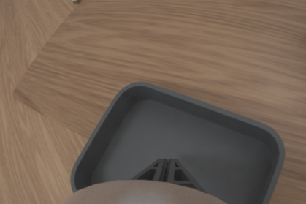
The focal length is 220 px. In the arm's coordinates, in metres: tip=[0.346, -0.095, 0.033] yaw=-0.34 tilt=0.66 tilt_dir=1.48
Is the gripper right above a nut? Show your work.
Nut: at (76, 0)
Going straight down, the gripper lands at: (173, 166)
Offset right in the image ≈ -0.190 m
Offset up in the image ≈ 0.292 m
Image right, in the arm's axes = (cos(yaw), sin(yaw)) = (cos(-0.34), sin(-0.34)) = (0.943, -0.333)
Image up, in the arm's axes = (-sin(yaw), cos(yaw)) = (0.333, 0.943)
Move = offset right · image right + offset up · image up = -0.190 · (0.943, -0.333) + 0.292 · (0.333, 0.943) = (-0.082, 0.339) m
Goal = tip + move = (0.346, -0.095) + (-0.082, 0.339) = (0.264, 0.244) m
Distance to move = √((-0.082)² + 0.339²) = 0.349 m
Lined up (within 0.02 m)? 0.349 ≥ 0.02, so no
